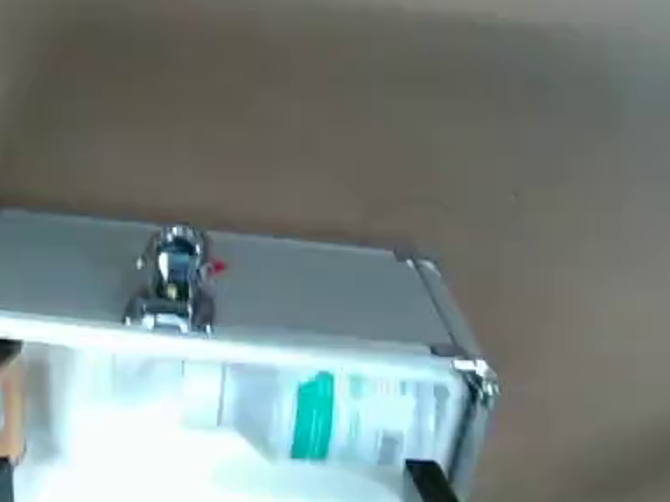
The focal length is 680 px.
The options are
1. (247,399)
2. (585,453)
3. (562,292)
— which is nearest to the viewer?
(247,399)

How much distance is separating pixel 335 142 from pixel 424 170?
4.8 cm

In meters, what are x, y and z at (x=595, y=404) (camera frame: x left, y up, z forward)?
(-0.151, -0.090, 0.417)

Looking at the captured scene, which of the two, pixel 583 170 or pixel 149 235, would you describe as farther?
pixel 583 170

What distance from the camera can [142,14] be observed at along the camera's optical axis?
31.2 cm

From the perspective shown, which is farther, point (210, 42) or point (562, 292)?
point (562, 292)

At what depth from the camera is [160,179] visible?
0.343 meters

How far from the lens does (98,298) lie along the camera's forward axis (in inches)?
10.17

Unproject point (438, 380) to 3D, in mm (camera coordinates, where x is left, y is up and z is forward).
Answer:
(-38, -49, 264)

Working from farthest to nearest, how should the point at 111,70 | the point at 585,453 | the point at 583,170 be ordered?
1. the point at 585,453
2. the point at 583,170
3. the point at 111,70

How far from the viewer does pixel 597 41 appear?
33.8 cm

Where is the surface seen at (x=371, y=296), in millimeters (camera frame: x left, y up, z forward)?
(-15, -20, 302)

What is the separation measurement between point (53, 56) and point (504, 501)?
0.370 m

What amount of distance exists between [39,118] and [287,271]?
148mm

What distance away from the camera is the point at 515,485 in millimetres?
436

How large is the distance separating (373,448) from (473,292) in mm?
143

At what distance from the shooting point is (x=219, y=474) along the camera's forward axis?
0.307 m

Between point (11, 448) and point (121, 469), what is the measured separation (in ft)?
0.164

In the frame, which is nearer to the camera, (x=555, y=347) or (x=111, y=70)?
(x=111, y=70)

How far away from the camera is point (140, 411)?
287mm

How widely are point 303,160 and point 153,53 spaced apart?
3.57 inches

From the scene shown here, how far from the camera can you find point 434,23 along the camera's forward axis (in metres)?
0.327

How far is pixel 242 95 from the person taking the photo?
1.086 feet
